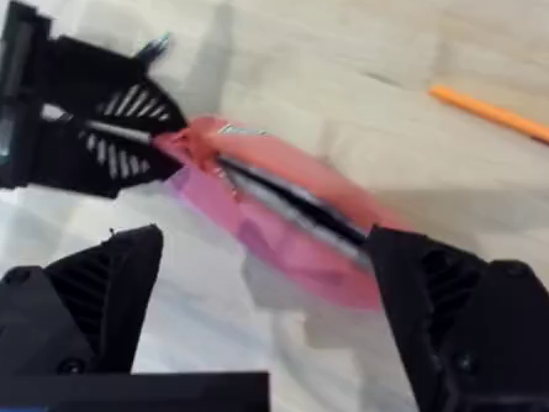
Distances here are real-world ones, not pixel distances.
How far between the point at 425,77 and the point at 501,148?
8.2 centimetres

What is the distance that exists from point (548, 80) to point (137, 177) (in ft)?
1.03

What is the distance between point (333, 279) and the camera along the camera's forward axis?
34.4 centimetres

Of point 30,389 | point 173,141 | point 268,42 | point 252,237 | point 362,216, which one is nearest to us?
point 30,389

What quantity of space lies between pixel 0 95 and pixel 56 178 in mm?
56

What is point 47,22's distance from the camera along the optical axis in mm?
238

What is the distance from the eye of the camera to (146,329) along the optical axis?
404mm

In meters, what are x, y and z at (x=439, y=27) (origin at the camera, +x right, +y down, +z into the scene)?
(0.132, -0.143, 0.365)

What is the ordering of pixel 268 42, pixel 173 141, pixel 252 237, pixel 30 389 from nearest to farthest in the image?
pixel 30 389, pixel 173 141, pixel 252 237, pixel 268 42

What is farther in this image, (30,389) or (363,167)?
(363,167)

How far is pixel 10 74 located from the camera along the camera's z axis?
8.94 inches

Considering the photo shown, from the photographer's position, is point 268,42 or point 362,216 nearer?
point 362,216

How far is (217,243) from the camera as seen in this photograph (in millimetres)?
394

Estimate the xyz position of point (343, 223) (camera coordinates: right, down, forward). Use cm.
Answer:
(5.0, 1.3, 32.7)

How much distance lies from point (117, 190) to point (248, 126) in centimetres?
14.1

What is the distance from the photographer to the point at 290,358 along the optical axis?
0.38m

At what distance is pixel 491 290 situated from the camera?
132 mm

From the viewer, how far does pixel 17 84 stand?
0.758ft

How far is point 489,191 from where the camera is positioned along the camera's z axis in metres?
0.36

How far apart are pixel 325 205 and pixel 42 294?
0.724 feet

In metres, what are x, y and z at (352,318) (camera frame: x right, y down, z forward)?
(0.064, 0.093, 0.373)

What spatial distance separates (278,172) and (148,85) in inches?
4.13

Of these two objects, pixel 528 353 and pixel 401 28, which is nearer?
pixel 528 353
